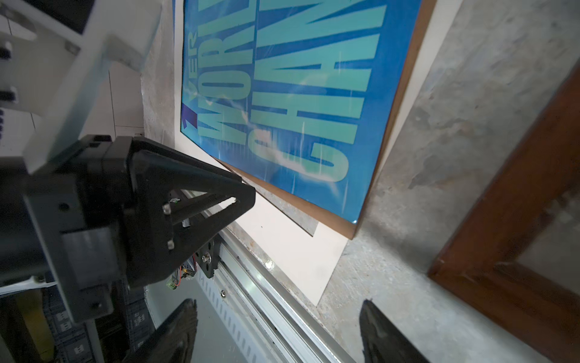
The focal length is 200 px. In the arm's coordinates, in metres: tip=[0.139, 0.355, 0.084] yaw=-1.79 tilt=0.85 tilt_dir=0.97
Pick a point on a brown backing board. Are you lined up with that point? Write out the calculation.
Brown backing board: at (319, 213)
Where the gripper would land if it went straight down: (349, 259)
Offset right in the image ≈ -0.025 m
Offset up in the image ≈ 0.026 m
Image right, in the arm's axes = (cos(yaw), sin(yaw)) = (cos(-1.79), sin(-1.79)) = (-0.217, -0.976)
Image up, in the arm's axes = (-sin(yaw), cos(yaw)) = (0.976, -0.217)
Move = offset right * image right + offset up * image up = -0.025 * (-0.217, -0.976) + 0.026 * (0.976, -0.217) = (0.031, 0.019) m
Target = tip + move = (0.139, 0.355) + (0.031, 0.019) = (0.170, 0.374) m
Distance to move = sqrt(0.031^2 + 0.019^2) = 0.036 m
Lined up (within 0.02 m)? 0.036 >= 0.02, so no
